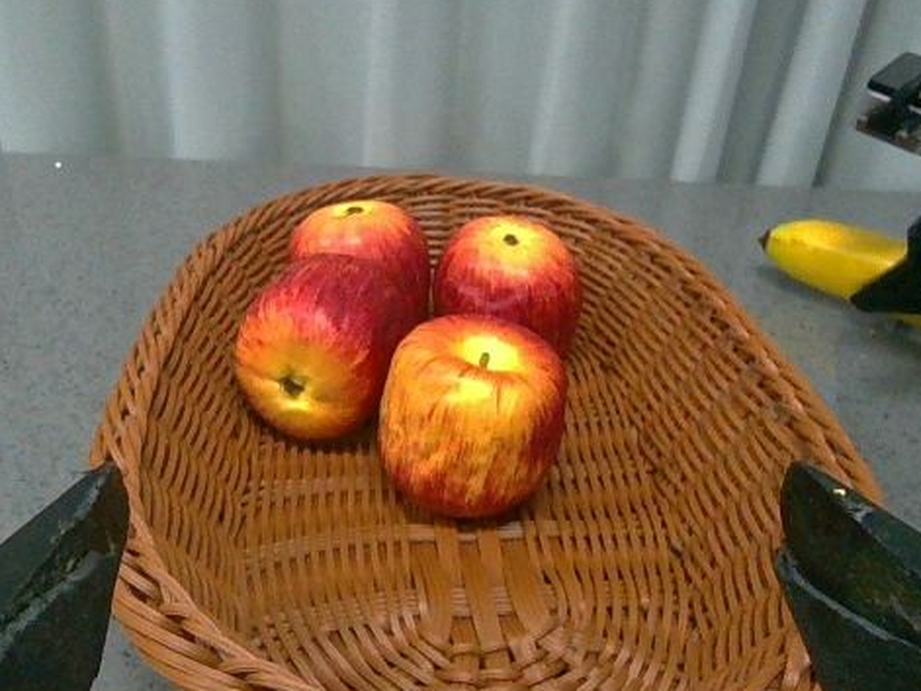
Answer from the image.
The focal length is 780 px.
Left or right: which way must the jaws travel to line up with the banana basket at pixel (x=603, y=625)? Answer: Right
gripper pushed 110 millimetres where it points... still short of the banana basket at pixel (x=603, y=625)? Write 1 for yes and 0 for no. Answer: 0
